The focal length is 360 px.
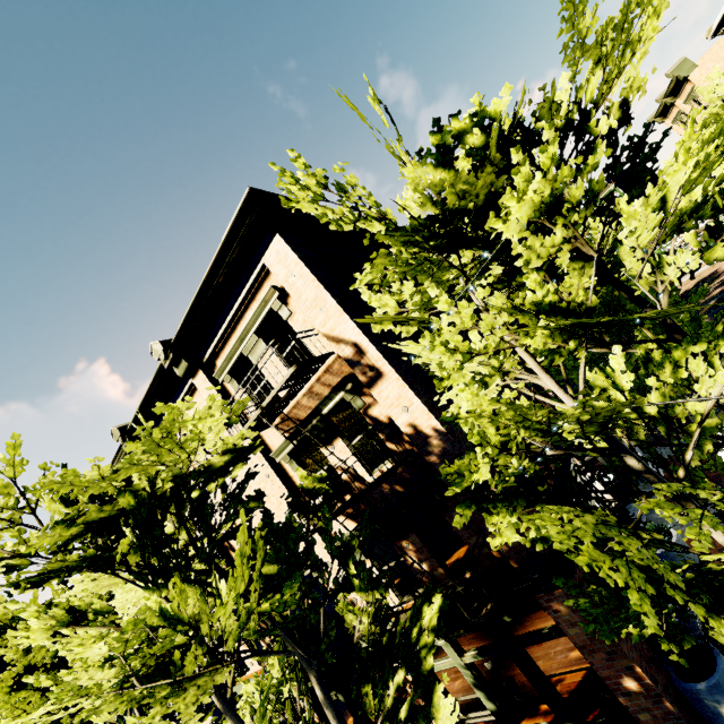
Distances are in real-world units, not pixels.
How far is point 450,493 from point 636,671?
18.8ft

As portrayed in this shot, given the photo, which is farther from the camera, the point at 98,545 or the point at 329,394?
the point at 329,394

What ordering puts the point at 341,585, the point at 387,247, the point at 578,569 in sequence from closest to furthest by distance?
the point at 341,585 → the point at 578,569 → the point at 387,247

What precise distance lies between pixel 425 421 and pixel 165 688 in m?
5.83

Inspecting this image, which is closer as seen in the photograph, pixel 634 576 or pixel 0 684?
pixel 634 576

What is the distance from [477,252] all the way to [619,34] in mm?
2840

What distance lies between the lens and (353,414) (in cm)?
906

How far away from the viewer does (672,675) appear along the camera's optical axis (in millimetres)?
6883

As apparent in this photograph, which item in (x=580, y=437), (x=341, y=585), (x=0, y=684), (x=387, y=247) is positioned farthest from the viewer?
(x=387, y=247)

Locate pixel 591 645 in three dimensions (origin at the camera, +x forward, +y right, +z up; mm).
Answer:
(6781, 4291, -5308)

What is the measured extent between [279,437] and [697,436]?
8904 mm

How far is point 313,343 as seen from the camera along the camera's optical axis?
909 cm

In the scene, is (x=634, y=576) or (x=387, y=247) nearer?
(x=634, y=576)

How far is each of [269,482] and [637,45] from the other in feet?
37.6

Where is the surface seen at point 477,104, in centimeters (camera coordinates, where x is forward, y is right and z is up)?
(566, 181, 403)

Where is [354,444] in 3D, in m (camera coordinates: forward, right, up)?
(9.23, -0.19, -2.09)

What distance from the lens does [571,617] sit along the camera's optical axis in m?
6.86

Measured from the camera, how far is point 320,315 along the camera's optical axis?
8492mm

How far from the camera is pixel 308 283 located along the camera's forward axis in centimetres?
849

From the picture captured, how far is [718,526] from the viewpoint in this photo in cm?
389

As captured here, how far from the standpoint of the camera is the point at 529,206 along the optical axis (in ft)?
12.4

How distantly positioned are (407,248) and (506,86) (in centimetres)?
223

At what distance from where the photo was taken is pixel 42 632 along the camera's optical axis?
14.9 ft
